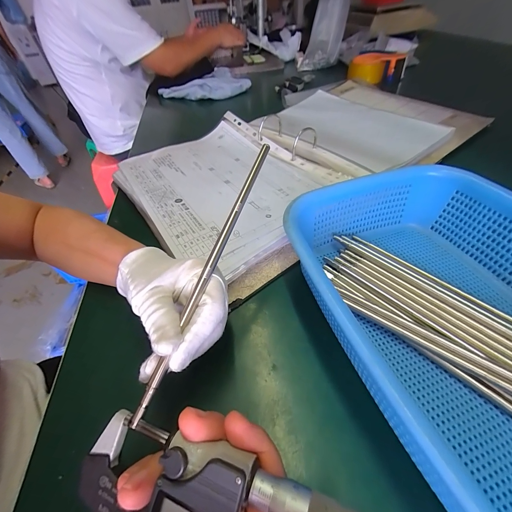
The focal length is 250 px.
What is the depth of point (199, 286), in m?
0.19
